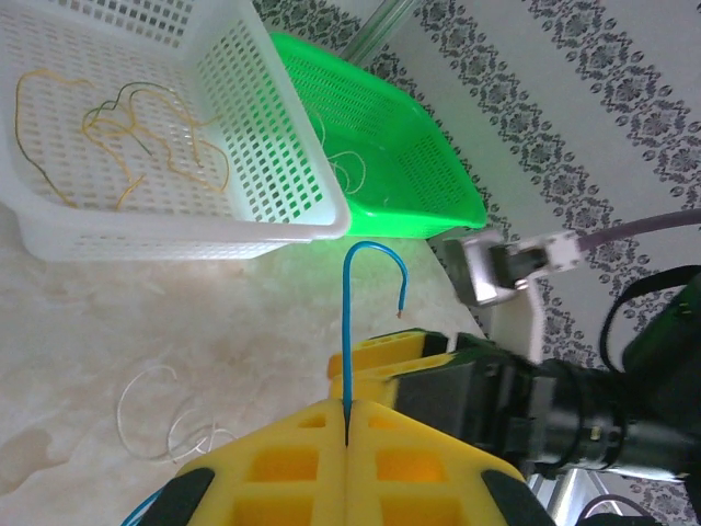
distance camera the spot at (x=231, y=406)
(in centimeters) Roughly is fine.
Answer: The spot at (x=231, y=406) sits about 34 cm away.
Find the difference in distance from the camera, the spot at (x=243, y=168) versus the spot at (x=508, y=389). (in centimeters) Roughly is fine.
Answer: Around 25 cm deeper.
distance camera the spot at (x=398, y=192)
(in centimeters) Roughly is fine.
Answer: Approximately 72 cm.
How far away does the spot at (x=517, y=418) sit from the point where this was shot? (in centimeters) Roughly is fine.
Answer: The spot at (x=517, y=418) sits about 20 cm away.
Quick check: how far is the spot at (x=398, y=192) from the spot at (x=227, y=354)? (in centimeters) Roughly is fine.
Answer: My estimate is 45 cm.
The spot at (x=227, y=354) is how far from the camera? (in centimeters) Roughly is fine.
Answer: Depth: 36 cm.
Depth of the spot at (x=329, y=308) from the viewer? (in centimeters) Roughly is fine.
Answer: It's roughly 47 cm from the lens.
Calculate the distance from the spot at (x=508, y=389) to the spot at (x=231, y=406). (in centimeters) Roughly is fine.
Answer: roughly 22 cm
